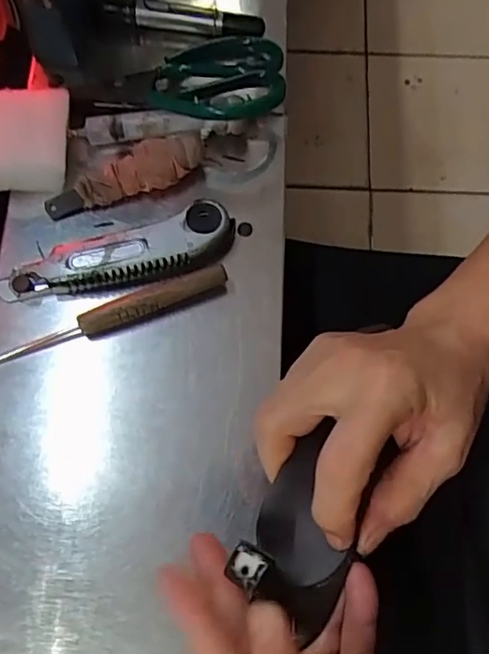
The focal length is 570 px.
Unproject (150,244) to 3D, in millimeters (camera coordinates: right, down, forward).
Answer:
(-63, -55, 385)

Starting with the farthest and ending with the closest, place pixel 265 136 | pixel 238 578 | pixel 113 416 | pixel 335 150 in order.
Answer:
pixel 335 150 → pixel 265 136 → pixel 113 416 → pixel 238 578

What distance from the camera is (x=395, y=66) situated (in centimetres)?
148.6

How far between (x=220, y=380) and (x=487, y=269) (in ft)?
0.563

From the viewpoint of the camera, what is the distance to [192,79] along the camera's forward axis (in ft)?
1.477

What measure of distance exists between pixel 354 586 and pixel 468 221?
1336 mm

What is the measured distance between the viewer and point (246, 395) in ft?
1.199

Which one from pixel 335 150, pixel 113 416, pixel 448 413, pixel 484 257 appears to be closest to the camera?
pixel 448 413

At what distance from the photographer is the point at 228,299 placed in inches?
15.65

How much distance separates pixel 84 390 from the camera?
0.368 m

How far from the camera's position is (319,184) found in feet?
4.603

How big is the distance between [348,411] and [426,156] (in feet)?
4.252

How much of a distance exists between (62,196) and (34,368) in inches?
4.93

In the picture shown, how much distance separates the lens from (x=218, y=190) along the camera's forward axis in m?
0.429

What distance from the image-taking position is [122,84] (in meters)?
0.439

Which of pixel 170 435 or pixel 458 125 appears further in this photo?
pixel 458 125

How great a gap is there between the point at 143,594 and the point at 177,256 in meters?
0.213

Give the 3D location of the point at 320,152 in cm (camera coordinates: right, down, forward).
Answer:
(18.3, -41.7, 140.0)

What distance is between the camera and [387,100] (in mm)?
1452

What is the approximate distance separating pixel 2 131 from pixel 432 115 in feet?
4.155

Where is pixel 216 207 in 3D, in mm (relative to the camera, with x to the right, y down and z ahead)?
(-19, -81, 396)

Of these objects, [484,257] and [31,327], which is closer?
[484,257]

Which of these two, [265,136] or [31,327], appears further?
[265,136]
